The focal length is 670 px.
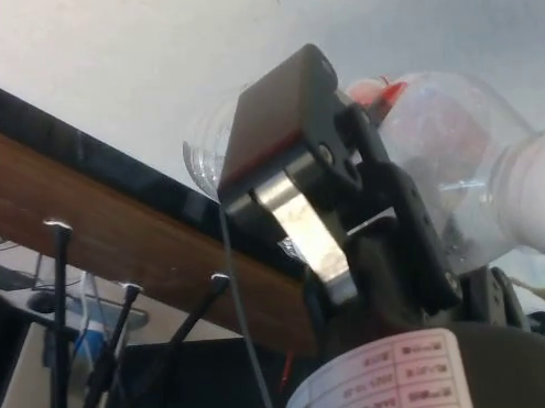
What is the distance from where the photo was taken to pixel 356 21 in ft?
1.410

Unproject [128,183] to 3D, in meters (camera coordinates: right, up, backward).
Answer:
(-0.187, 0.027, -0.886)

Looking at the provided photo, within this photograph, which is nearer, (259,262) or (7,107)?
(7,107)

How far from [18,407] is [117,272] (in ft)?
1.029

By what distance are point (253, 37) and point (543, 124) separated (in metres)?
0.213

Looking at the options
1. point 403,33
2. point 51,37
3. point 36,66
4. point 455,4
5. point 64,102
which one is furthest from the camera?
point 64,102

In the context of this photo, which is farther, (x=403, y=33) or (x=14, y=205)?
(x=14, y=205)

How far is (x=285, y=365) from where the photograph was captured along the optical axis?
1.471m

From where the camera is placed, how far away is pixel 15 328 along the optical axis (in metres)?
1.498

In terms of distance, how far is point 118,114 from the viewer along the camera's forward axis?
1.994 ft

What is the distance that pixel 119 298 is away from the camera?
1.337 metres

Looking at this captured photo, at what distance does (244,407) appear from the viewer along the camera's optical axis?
149.7 cm

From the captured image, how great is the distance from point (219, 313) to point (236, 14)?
0.885 m

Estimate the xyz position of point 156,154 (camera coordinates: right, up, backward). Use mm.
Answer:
(-112, 48, -660)

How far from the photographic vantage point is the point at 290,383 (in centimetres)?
144.4

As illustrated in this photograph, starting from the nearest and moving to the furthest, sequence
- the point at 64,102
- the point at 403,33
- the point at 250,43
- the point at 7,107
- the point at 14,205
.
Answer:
the point at 403,33, the point at 250,43, the point at 64,102, the point at 7,107, the point at 14,205

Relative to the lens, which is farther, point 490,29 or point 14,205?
point 14,205

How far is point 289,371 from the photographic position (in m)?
1.456

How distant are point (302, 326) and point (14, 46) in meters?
0.793

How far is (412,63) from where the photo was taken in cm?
45.1

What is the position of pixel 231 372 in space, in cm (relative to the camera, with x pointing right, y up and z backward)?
(-9.6, -39.6, -156.2)

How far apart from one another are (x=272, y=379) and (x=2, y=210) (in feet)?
2.357

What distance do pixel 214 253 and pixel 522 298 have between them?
1.442 ft
